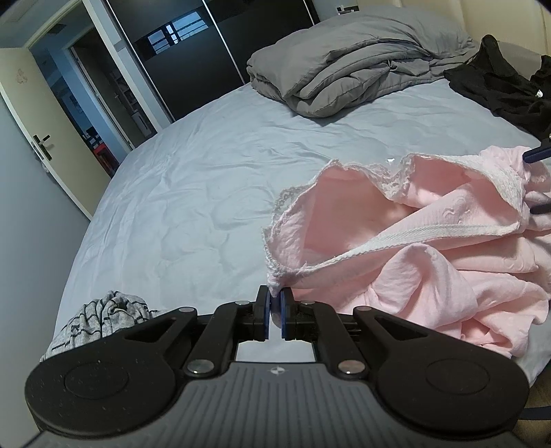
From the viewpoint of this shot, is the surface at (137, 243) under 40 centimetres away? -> no
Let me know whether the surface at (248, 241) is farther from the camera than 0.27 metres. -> yes
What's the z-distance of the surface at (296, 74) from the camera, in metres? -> Measured from the camera, the surface at (296, 74) is 0.669 metres away.
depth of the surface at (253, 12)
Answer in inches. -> The z-distance from the camera to the surface at (253, 12) is 70.0 inches.
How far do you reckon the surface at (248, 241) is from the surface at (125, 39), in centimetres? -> The 3D distance between the surface at (248, 241) and the surface at (125, 39) comes to 252.1 centimetres.
